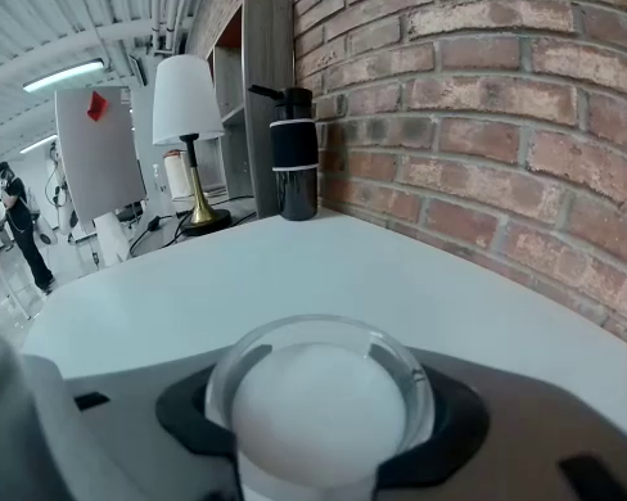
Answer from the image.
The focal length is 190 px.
> How do pixel <459, 226> and pixel <243, 138> compare, which is closer to the camera?
pixel <459, 226>
> Checking: how far is pixel <404, 326> from my camera right now? [millimeters]
159 mm
> Which is the closer of the two, pixel <348, 210> or pixel <431, 243>?
pixel <431, 243>
> Depth estimate for pixel <355, 244>, please. [millimeters]
298 mm
> Can you tell if pixel <440, 247> is more than 400 mm away from the camera?
nope
